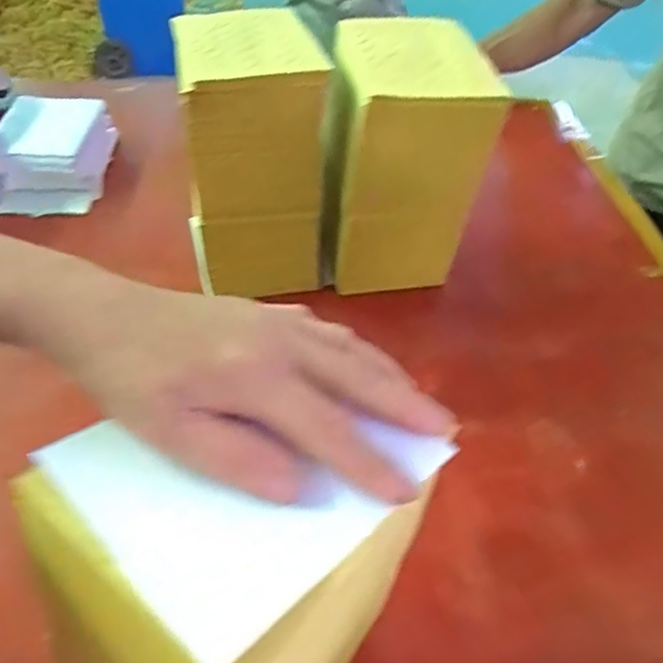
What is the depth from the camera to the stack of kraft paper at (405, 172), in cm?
60.2
